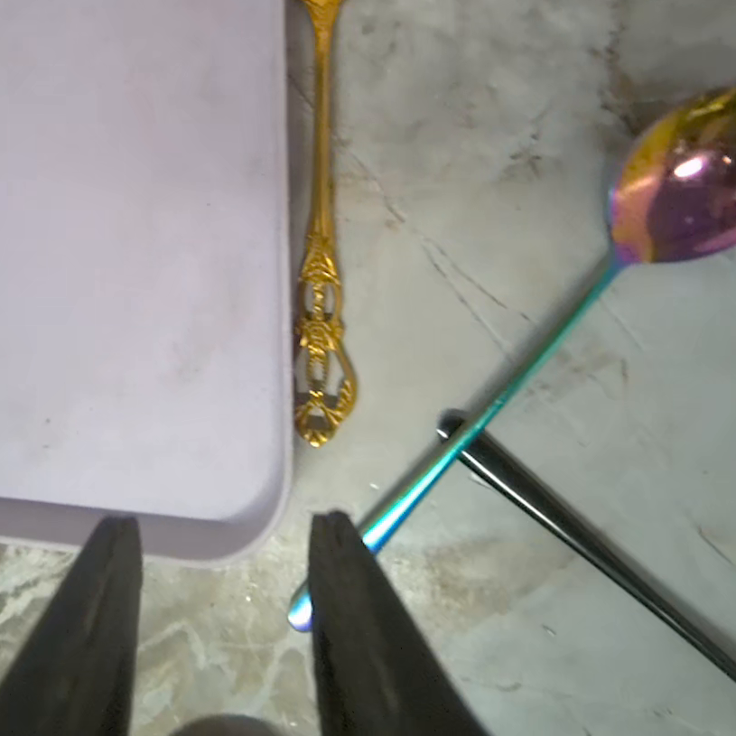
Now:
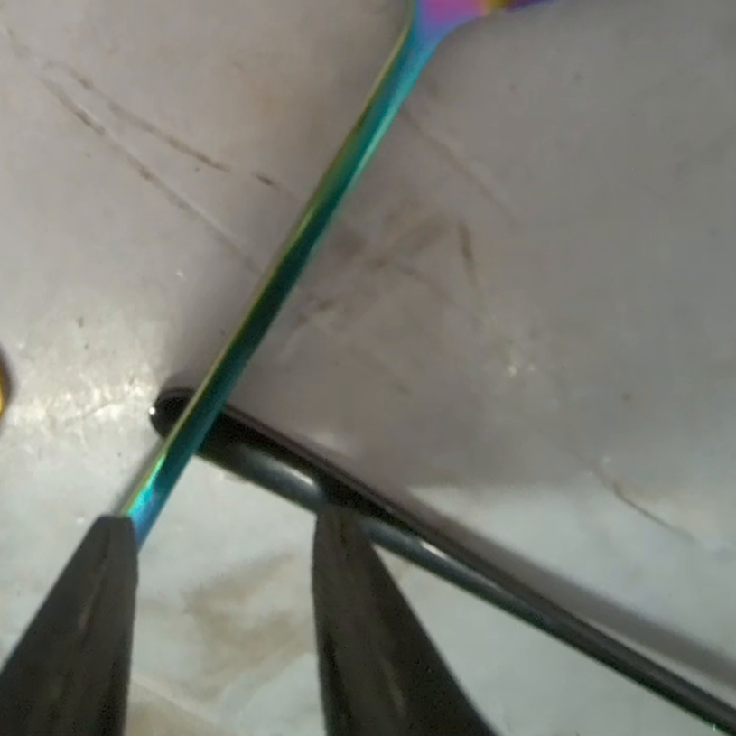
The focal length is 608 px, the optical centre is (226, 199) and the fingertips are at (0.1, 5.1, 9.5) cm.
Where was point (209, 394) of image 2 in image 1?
[474, 422]
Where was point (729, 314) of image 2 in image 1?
out of view
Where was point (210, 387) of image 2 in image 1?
[476, 418]
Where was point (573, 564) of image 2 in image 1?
[673, 577]
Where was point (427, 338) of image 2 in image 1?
[598, 416]
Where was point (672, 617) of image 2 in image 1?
[733, 627]
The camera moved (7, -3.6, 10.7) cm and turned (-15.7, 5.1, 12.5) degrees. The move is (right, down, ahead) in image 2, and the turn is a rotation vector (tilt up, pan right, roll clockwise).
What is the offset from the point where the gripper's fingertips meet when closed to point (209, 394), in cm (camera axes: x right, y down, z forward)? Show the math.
Same point in image 1: (474, 422)
Lens distortion: small
With the camera's turn undone = (474, 422) rotated by (15.7, -5.1, -12.5) degrees = (424, 196)
Shift in x = 424 - 209 = 215 px
Pixels from centre = 424 - 226 = 198 px
Depth = (focal length × move right - pixels from centre × move ahead) / shift = (608 × 7 - 198 × 10.7) / 215 = (4256 - 2118.6) / 215 = 2137.4 / 215 = 9.9 cm
Right of the camera ≈ -0.3 cm
Down from the camera ≈ 3.0 cm
From the fingertips = (right, down, depth) - fingertips = (-0.3, 3.0, 9.9) - (0.1, 5.1, 9.5) = (-0.4, -2.1, 0.4) cm
Between the fingers? maybe
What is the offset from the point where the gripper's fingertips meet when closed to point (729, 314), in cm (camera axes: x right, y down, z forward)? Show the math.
Same point in image 1: out of view, so can't triangulate
Depth by eye ≈ 8.8 cm
Right of the camera ≈ 7.3 cm
Down from the camera ≈ 1.5 cm
From the fingertips = (right, down, depth) - fingertips = (7.3, 1.5, 8.8) - (0.1, 5.1, 9.5) = (7.2, -3.6, -0.7) cm
Between the fingers? no
